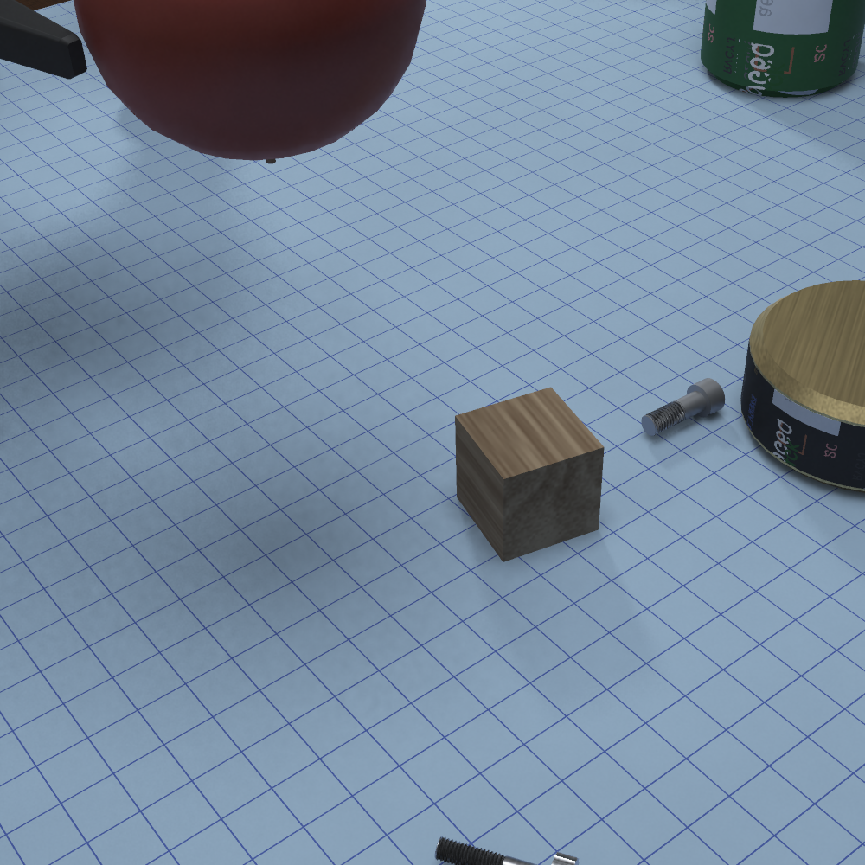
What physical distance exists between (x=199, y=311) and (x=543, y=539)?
19.3 cm

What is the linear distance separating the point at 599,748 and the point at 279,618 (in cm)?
10.6

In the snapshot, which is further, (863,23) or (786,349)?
(863,23)

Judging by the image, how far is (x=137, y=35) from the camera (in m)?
0.29

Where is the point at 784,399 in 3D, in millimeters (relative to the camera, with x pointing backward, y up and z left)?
(-445, 11, -116)

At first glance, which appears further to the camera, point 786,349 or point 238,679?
point 786,349

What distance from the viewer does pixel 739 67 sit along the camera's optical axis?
68.1cm

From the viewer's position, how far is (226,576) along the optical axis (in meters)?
0.43

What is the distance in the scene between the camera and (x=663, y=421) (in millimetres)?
471

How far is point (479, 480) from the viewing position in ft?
1.41

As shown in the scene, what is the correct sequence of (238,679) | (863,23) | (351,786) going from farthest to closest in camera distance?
(863,23) → (238,679) → (351,786)

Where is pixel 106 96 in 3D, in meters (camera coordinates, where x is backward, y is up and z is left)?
(-0.711, 0.176, 0.171)

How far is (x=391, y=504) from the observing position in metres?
0.45

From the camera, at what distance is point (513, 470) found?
1.350 feet

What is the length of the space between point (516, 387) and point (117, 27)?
0.24 m

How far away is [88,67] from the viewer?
74.1 centimetres

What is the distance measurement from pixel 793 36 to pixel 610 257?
0.18 metres
